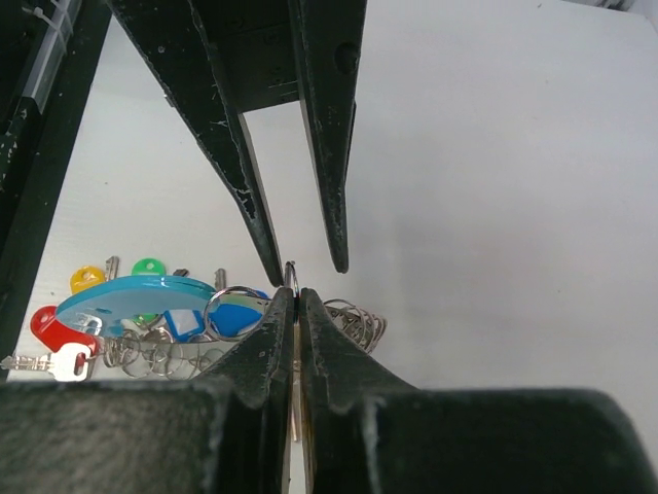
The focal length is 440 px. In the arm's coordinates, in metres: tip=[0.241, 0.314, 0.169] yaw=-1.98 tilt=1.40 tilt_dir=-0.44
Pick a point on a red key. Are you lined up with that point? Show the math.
Red key: pixel (48, 331)
Going straight down, the gripper lands at: (259, 393)
Error right in the image ≈ -0.137 m
Error up in the image ≈ 0.032 m
Image right, in the arm's axes = (cos(yaw), sin(yaw)) = (cos(-1.98), sin(-1.98)) = (-0.398, -0.917)
Image up, in the arm's axes = (-sin(yaw), cos(yaw)) = (0.917, -0.398)
Move = error right * image right + error up * image up = -0.137 * (-0.398, -0.917) + 0.032 * (0.917, -0.398) = (0.084, 0.113) m
Target = tip + move = (0.241, 0.314) + (0.084, 0.113) = (0.325, 0.427) m
Length of the move = sqrt(0.084^2 + 0.113^2) = 0.141 m
Lined up (within 0.02 m)? 0.141 >= 0.02, so no
